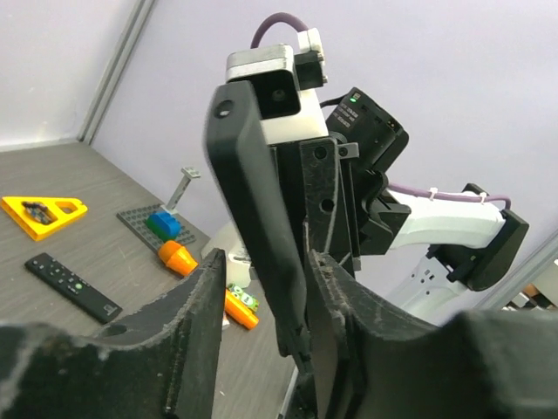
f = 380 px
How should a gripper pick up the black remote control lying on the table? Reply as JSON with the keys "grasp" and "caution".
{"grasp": "close the fingers across its narrow width near the middle", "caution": "avoid pressing the buttons"}
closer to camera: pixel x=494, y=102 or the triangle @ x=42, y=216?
the triangle @ x=42, y=216
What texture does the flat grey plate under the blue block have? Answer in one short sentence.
It is covered in rows of small raised studs.
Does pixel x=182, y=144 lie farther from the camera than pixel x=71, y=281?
yes
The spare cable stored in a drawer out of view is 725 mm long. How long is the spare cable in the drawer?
725 mm
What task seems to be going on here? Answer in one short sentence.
A robot arm seems to be working at a table with several small objects laid out on it.
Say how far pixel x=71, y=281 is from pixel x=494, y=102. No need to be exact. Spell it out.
eighty-three centimetres
